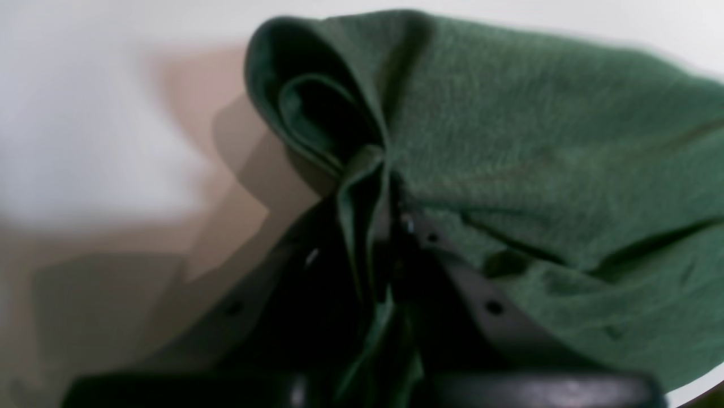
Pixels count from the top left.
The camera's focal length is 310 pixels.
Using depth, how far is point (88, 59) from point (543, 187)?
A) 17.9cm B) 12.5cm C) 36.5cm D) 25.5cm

A) 17.9cm

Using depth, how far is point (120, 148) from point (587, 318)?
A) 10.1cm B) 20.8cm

B) 20.8cm

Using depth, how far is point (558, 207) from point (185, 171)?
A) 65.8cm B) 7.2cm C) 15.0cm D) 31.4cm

C) 15.0cm

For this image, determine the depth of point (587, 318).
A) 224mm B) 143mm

B) 143mm

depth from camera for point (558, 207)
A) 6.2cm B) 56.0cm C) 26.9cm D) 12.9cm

D) 12.9cm

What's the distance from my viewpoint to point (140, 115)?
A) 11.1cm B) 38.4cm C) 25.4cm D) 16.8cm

A) 11.1cm

